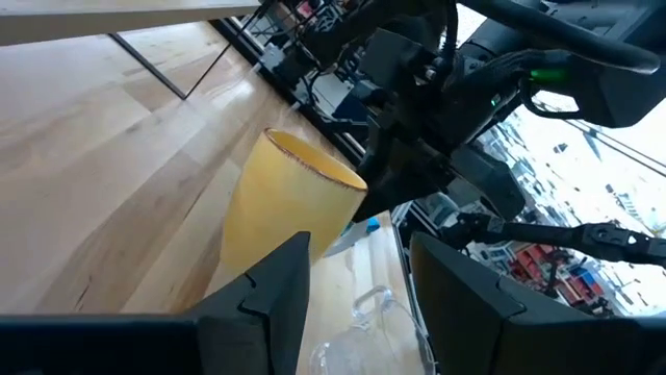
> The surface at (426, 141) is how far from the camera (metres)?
Around 0.263 metres
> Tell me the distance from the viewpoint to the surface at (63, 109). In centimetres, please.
Around 27.7 centimetres
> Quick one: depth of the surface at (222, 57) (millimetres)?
Around 603 millimetres
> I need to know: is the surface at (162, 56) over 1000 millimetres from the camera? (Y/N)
N
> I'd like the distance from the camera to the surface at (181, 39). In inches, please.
Around 20.5 inches
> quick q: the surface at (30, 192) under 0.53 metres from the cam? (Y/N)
Y
